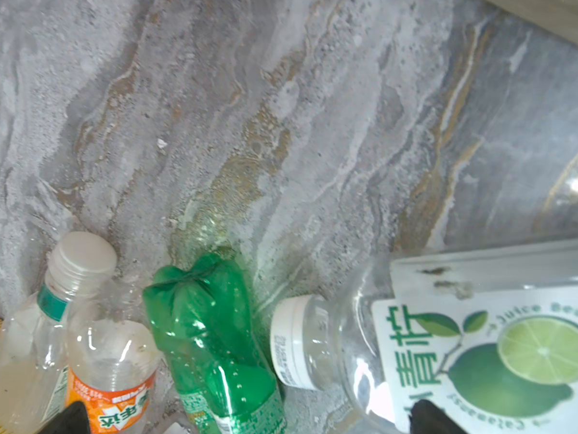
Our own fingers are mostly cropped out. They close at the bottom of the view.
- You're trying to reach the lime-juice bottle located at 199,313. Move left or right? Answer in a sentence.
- To bring the tool in line with the lime-juice bottle located at 199,313, nudge it left.
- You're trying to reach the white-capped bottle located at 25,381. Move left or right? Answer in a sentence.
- To bring the tool in line with the white-capped bottle located at 25,381, nudge it left.
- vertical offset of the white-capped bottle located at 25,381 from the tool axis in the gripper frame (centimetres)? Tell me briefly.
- It's 10.8 cm down.
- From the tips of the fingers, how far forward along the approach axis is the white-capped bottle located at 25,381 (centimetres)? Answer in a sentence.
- The approach depth from the fingertips to the white-capped bottle located at 25,381 is about 10.4 cm.
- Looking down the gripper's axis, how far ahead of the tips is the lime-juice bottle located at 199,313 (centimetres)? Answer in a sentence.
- The approach depth from the fingertips to the lime-juice bottle located at 199,313 is about 6.5 cm.
